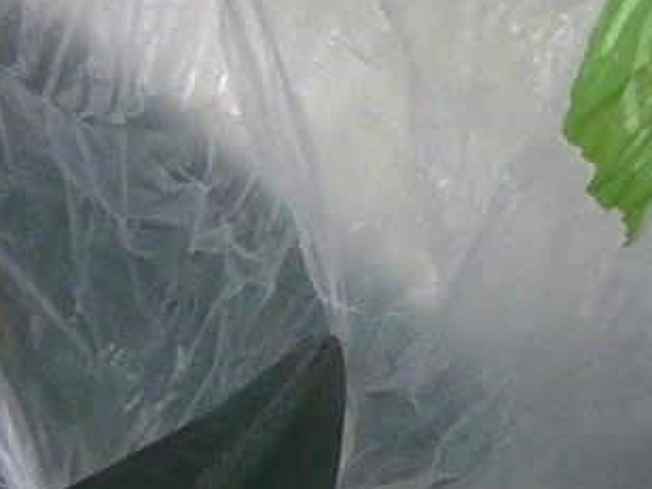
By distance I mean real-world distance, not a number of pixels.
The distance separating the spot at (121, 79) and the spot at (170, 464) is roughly five inches.
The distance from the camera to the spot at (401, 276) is seven inches.
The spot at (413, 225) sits seven inches from the camera.
